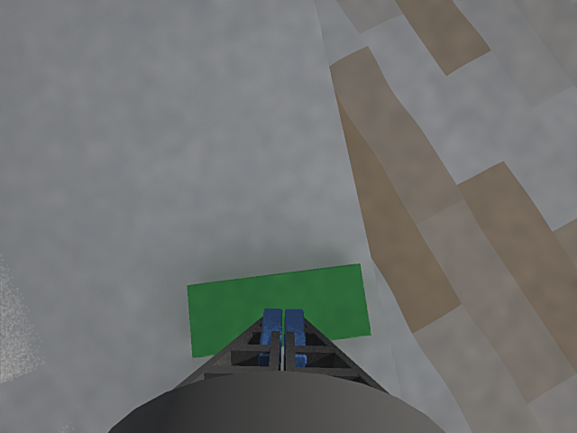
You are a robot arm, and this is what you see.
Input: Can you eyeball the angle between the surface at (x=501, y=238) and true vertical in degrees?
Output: 90 deg
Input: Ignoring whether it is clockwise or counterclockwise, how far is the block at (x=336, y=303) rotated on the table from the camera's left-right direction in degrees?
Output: 7 deg
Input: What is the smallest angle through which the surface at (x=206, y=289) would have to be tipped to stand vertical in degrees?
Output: 89 deg
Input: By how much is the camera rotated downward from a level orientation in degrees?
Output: 81 deg
